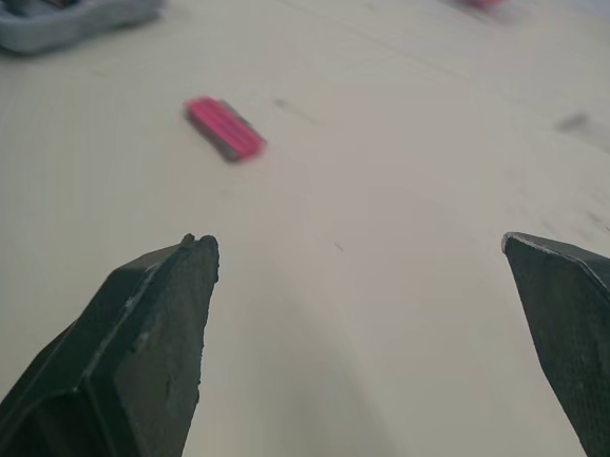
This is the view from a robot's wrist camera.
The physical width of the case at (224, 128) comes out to 2 centimeters.
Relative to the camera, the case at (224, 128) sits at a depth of 21 centimeters.
